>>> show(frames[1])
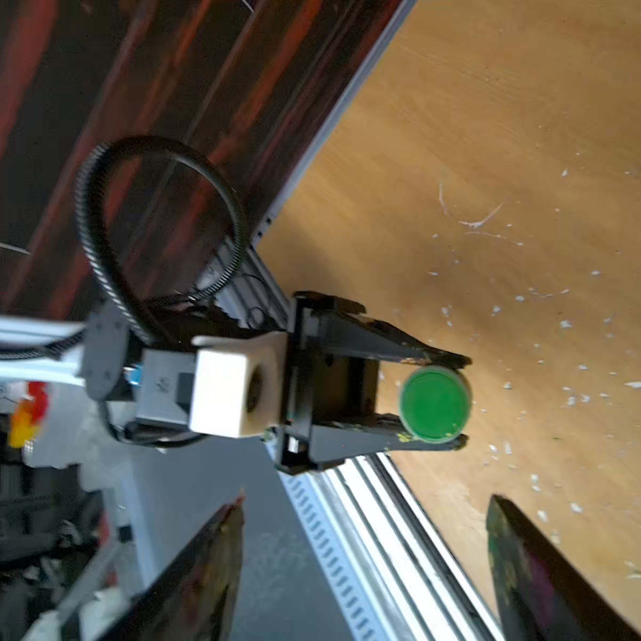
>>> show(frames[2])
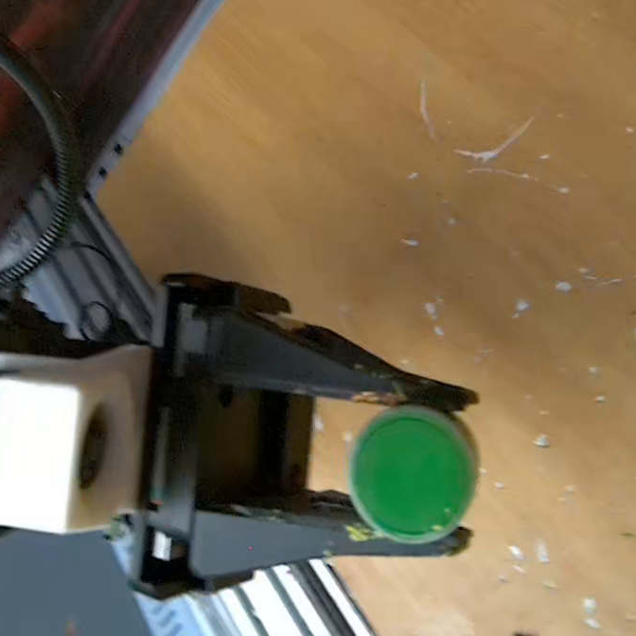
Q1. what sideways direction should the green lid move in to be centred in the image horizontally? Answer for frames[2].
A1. Left.

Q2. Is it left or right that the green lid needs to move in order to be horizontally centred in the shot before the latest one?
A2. Left.

